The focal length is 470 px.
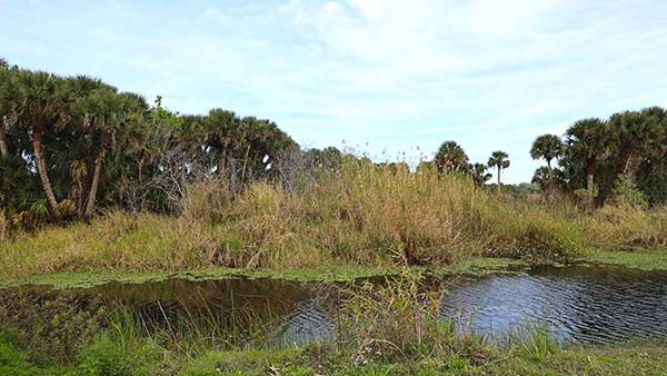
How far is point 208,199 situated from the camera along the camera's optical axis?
12000mm

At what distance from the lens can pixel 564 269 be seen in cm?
1009

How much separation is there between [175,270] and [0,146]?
8590mm

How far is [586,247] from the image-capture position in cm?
1178

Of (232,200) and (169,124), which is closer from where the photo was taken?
(232,200)

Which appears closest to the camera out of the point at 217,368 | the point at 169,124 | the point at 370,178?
the point at 217,368

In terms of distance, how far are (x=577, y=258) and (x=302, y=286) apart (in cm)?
697

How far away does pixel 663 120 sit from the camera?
23.0m

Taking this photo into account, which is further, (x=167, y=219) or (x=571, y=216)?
(x=571, y=216)

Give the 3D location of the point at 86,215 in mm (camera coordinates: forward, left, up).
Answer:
(14445, 7588, -836)

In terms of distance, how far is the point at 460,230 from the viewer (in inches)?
442

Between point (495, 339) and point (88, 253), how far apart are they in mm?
8874

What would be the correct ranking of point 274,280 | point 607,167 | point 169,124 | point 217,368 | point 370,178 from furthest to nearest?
point 607,167 → point 169,124 → point 370,178 → point 274,280 → point 217,368

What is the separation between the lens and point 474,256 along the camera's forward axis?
1134 centimetres

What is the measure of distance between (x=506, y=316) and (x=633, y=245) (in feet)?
30.1

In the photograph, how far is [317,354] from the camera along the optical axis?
4215 mm

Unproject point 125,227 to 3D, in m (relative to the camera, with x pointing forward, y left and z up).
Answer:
(12.16, 5.38, -1.02)

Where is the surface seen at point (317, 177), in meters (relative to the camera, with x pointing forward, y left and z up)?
(13.79, 0.47, 0.31)

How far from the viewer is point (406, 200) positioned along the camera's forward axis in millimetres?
10844

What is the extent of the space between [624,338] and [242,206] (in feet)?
27.4

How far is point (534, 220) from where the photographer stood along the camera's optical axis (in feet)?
39.0

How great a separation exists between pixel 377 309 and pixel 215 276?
586cm

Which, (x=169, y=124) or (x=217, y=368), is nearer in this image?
(x=217, y=368)
